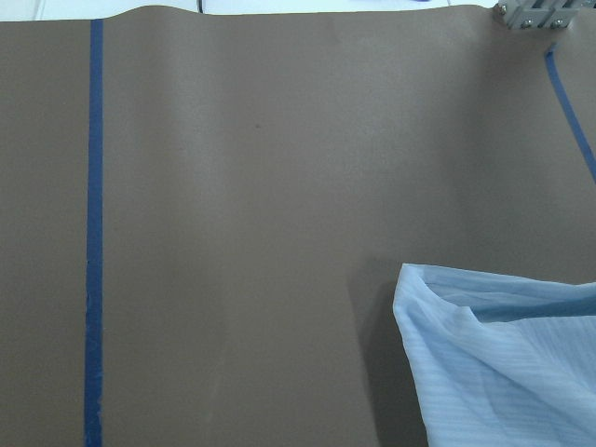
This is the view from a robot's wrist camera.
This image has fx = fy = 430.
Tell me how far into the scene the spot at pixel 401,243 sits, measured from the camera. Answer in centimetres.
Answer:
around 31.9 centimetres
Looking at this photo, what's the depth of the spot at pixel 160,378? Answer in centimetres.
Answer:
around 26.8 centimetres
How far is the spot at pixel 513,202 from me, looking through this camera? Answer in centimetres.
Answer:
around 34.4 centimetres
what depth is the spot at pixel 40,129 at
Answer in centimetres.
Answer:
around 31.9 centimetres
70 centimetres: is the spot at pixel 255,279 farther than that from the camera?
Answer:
no
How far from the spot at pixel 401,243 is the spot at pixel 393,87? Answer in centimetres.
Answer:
around 14.3 centimetres
